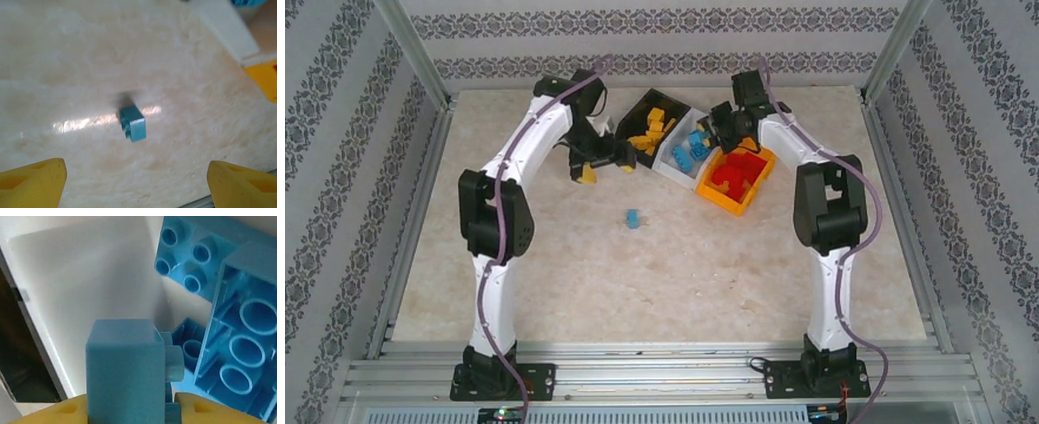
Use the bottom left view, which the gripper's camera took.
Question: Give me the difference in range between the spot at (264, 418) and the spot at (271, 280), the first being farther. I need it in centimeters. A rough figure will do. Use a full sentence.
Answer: Measured from the camera, the spot at (264, 418) sits behind the spot at (271, 280) by 3 cm.

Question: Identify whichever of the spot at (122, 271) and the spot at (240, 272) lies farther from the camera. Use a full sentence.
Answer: Of the spot at (122, 271) and the spot at (240, 272), the one with the larger depth is the spot at (122, 271).

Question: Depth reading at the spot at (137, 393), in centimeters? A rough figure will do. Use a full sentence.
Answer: The estimated depth of the spot at (137, 393) from the camera is 7 cm.

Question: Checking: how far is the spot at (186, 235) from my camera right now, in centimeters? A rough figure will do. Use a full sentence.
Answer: The image puts the spot at (186, 235) at a depth of 13 cm.

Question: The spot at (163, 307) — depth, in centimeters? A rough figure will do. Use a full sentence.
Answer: From the viewpoint of this photo, the spot at (163, 307) is 18 cm away.

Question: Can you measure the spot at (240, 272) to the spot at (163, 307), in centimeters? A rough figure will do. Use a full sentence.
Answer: The estimated distance from the spot at (163, 307) to the spot at (240, 272) is 8 cm.

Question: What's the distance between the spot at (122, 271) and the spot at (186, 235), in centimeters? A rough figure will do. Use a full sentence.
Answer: The real-world distance between the spot at (122, 271) and the spot at (186, 235) is approximately 4 cm.

